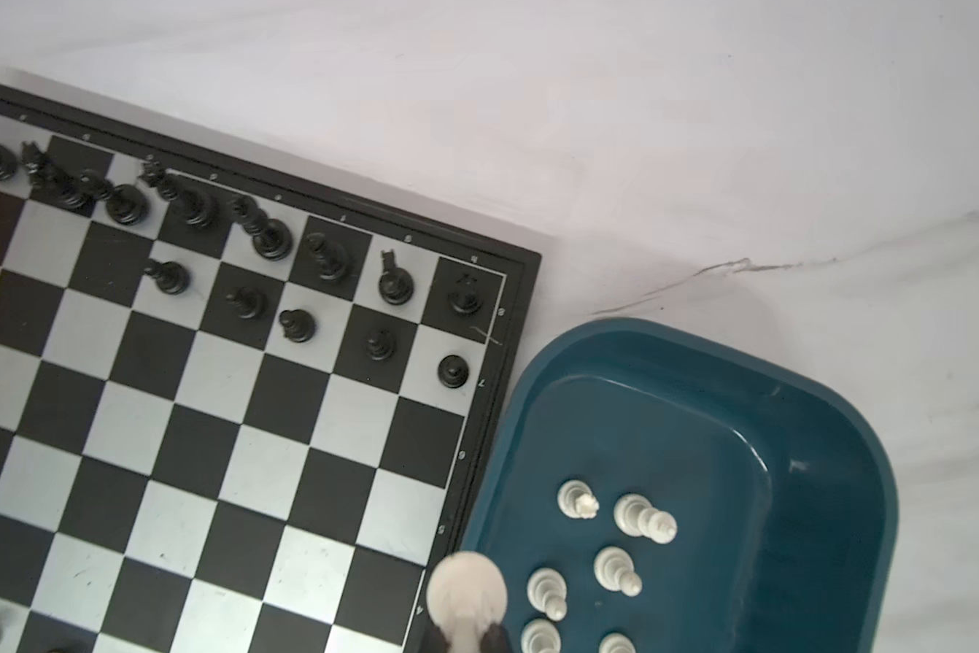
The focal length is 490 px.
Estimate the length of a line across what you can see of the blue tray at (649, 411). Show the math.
True size ~ 16.6 cm
Opposite edges: (464, 539), (871, 638)
Size in pixels = sqrt((871 - 464)**2 + (638 - 539)**2) = 419 px
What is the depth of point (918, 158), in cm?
28.0
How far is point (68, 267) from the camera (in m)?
0.25
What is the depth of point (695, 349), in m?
0.20
